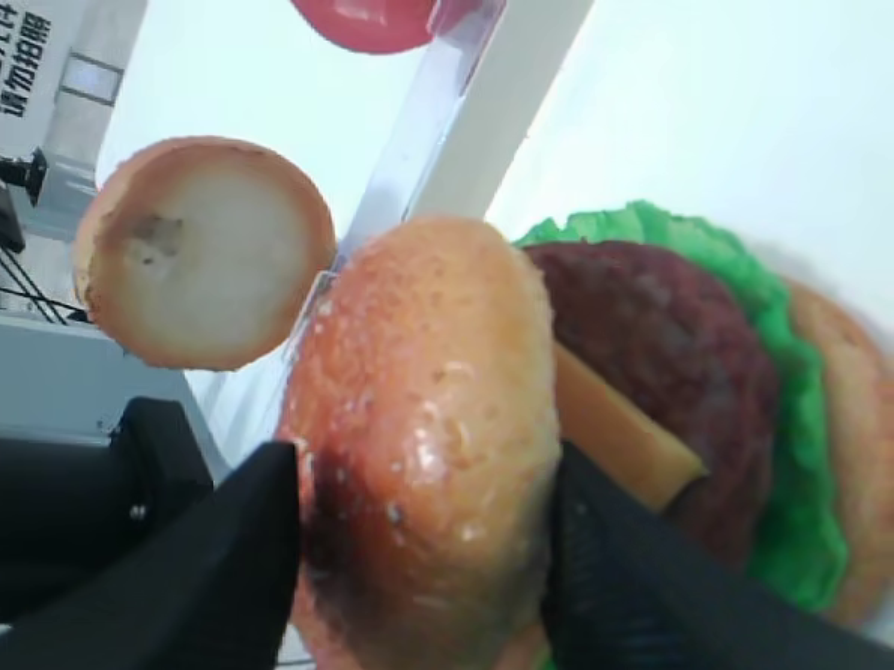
Within 3 centimetres, is the end effector aimed at the smaller speckled bun located at [205, 244]? Yes or no?
=> No.
How far past the fingertips, in the pointing direction, is the smaller speckled bun located at [205, 244]? Report lengths in cm. Round it. Don't use digits.
=> Sixteen centimetres.
